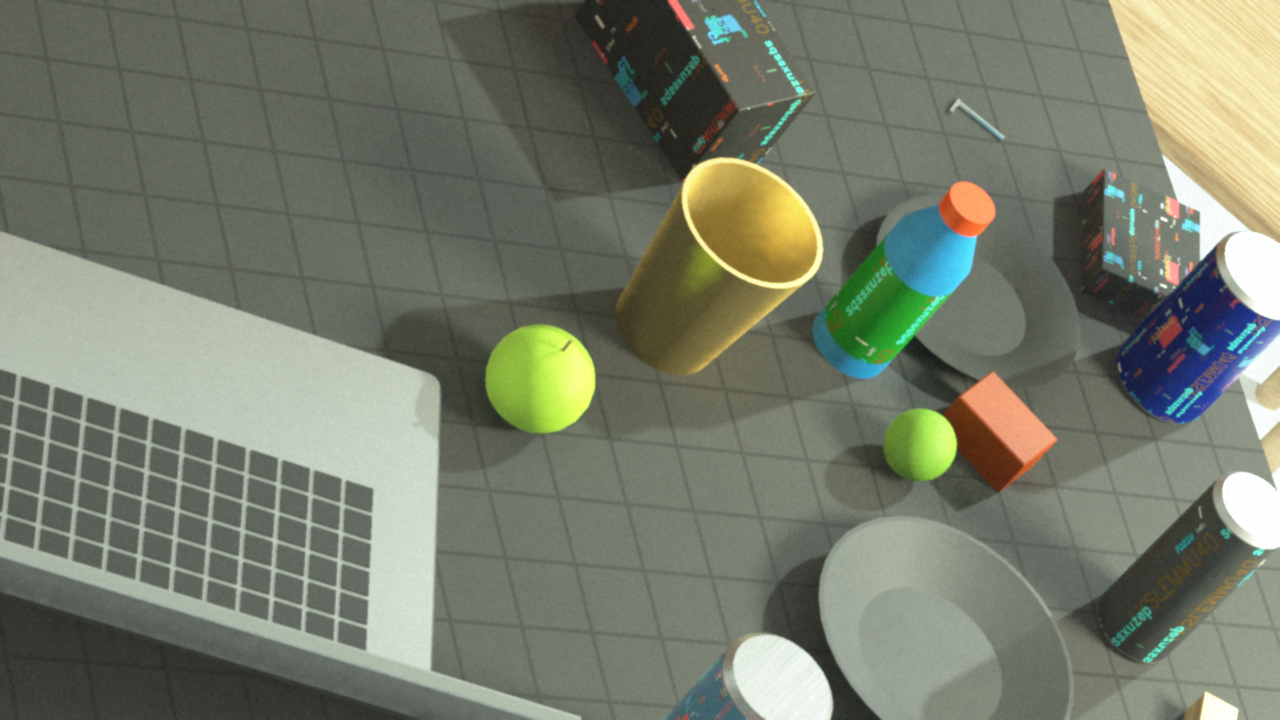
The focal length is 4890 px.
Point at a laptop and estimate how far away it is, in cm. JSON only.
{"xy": [223, 486], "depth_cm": 261.5}
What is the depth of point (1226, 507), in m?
2.808
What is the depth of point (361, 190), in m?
2.815
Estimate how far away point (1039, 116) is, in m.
3.151
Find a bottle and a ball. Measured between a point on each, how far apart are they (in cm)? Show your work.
Bottle: pixel (902, 282), depth ≈ 286.2 cm
Ball: pixel (919, 445), depth ≈ 286.3 cm
Offset across the image ≈ 9.6 cm
Depth offset = 286.3 - 286.2 = 0.1 cm
Straight-line distance = sqrt(offset across the image^2 + depth offset^2) = sqrt(9.6^2 + 0.1^2) = 9.6 cm
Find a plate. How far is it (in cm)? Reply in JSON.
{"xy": [1002, 308], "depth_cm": 301.8}
